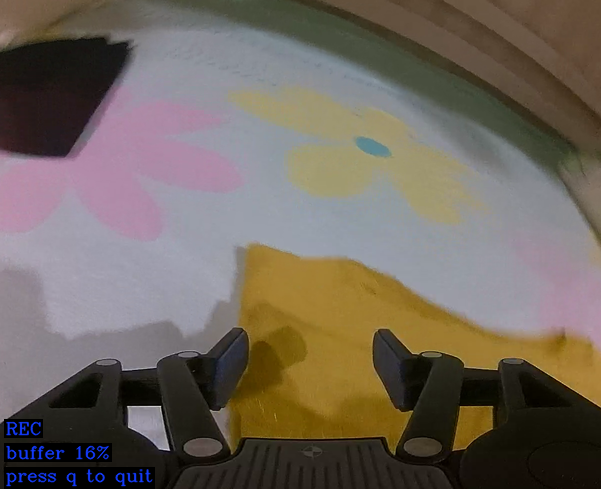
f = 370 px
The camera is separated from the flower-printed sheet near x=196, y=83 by 392 millimeters.
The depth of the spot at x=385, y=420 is 191 millimeters.
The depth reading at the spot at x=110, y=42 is 381 millimeters.
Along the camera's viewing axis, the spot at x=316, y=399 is 189 millimeters out.
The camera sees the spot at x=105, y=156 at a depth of 265 millimeters.
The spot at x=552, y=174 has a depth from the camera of 696 millimeters.
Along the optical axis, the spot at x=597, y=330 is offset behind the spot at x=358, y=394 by 150 millimeters.
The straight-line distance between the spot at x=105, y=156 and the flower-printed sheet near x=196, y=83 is 175 millimeters.
